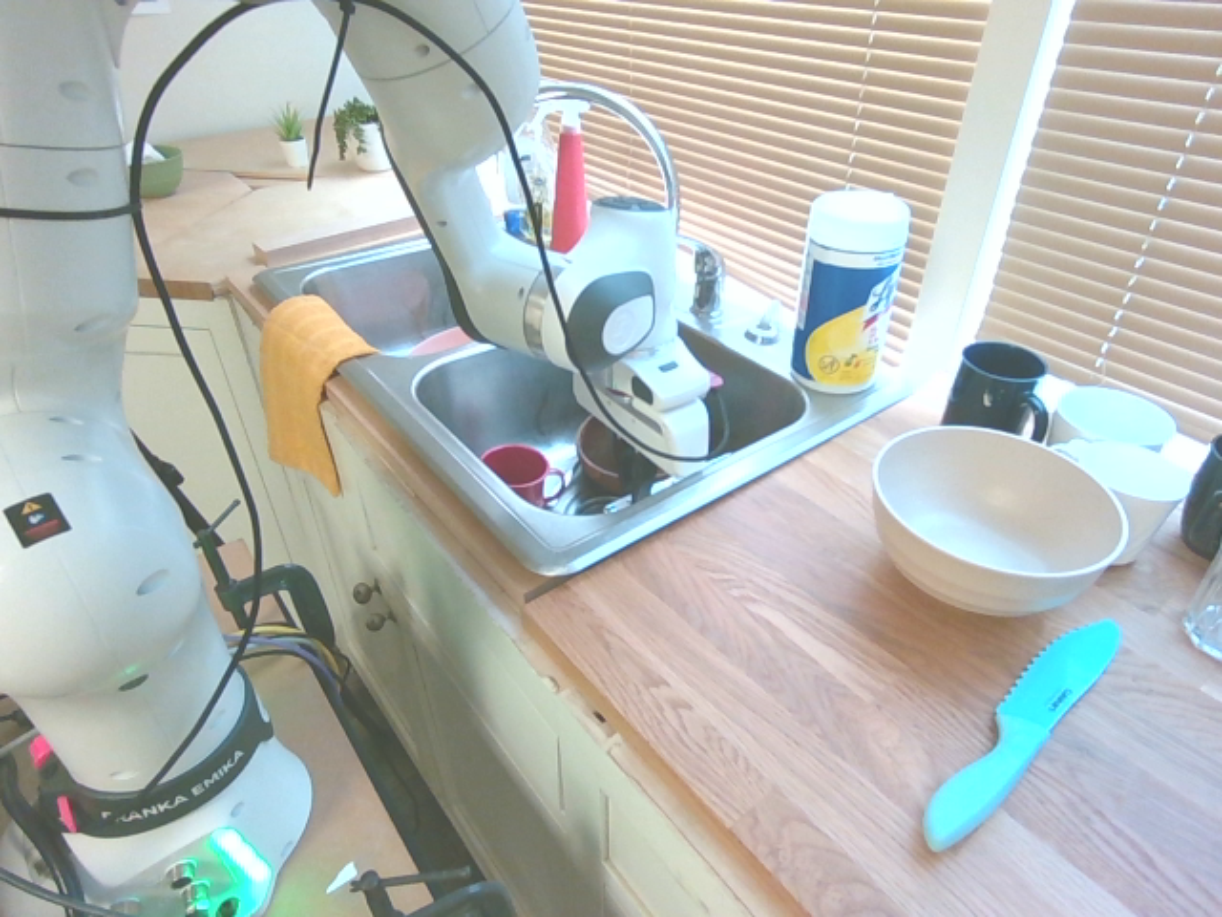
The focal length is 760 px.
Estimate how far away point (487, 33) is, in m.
0.429
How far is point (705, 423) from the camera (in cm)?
73.0
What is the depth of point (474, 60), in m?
0.431
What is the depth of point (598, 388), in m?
0.820
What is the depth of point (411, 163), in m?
0.522
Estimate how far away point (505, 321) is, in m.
0.651
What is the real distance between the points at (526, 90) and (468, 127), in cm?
4.3
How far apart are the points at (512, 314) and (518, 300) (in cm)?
1.3
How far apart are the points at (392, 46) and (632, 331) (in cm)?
29.6
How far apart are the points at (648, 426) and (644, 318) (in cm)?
13.7
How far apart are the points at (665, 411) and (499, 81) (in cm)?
34.2
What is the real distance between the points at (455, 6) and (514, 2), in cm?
4.8
